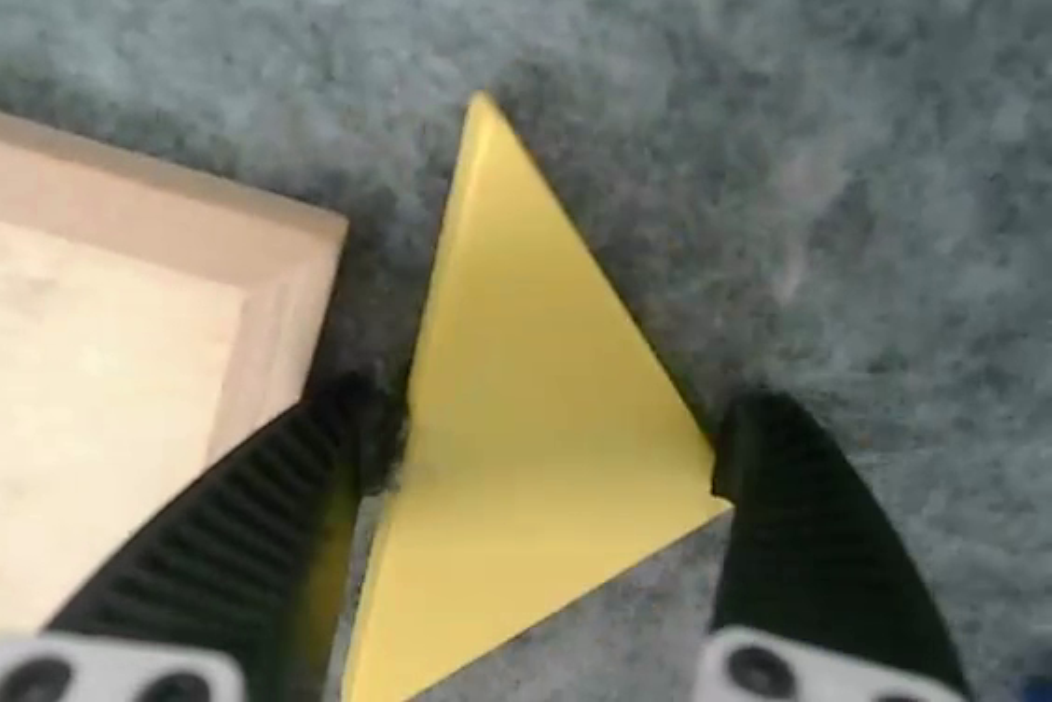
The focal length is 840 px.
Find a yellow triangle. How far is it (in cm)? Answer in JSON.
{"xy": [556, 463], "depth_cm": 11.5}
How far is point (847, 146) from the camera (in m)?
0.10
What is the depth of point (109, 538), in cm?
12.4
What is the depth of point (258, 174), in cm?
10.6
